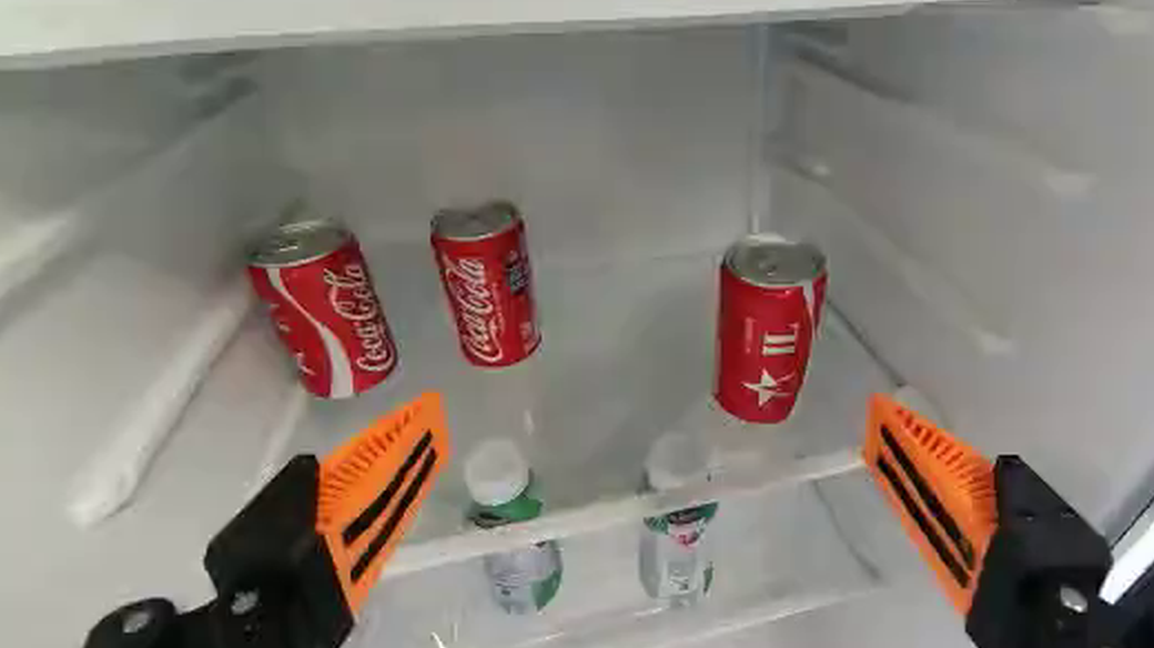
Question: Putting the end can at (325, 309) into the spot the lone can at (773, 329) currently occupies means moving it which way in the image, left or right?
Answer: right

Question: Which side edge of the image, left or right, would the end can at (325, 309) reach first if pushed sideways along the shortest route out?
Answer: left

